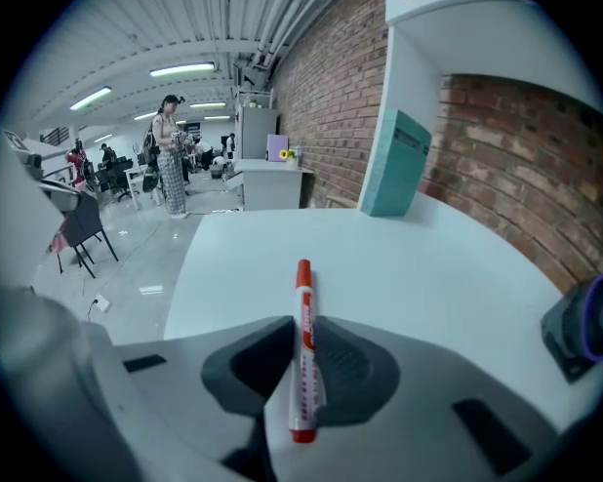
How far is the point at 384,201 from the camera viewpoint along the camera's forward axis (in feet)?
1.080

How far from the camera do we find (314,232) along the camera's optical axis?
0.242 metres

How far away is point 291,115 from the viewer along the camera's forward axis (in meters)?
1.444

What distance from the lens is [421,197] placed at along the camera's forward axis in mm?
384

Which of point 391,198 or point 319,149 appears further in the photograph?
point 319,149

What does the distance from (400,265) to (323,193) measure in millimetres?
982

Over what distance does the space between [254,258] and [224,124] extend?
5.657 m

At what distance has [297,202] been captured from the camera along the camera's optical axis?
1240 millimetres

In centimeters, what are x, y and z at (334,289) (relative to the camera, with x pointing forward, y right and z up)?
(14.7, 3.4, -5.0)

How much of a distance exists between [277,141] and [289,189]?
3.062 ft

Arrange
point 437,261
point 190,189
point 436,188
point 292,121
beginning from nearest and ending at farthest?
point 437,261 < point 436,188 < point 292,121 < point 190,189

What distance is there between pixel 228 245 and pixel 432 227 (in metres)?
0.519

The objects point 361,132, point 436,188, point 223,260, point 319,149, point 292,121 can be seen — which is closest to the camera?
point 223,260

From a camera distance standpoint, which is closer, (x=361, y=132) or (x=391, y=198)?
(x=391, y=198)

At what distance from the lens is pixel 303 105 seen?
114.5 centimetres

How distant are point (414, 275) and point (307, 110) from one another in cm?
155.6

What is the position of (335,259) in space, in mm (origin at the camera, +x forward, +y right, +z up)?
(190, 44, -24)

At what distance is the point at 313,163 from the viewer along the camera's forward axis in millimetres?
1156

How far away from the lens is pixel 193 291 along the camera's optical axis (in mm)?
124

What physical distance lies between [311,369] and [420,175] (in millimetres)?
490

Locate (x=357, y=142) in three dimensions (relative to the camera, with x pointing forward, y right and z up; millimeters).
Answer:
(686, 302, 536)

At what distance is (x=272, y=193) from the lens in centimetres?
112.6

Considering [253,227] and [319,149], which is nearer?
[253,227]
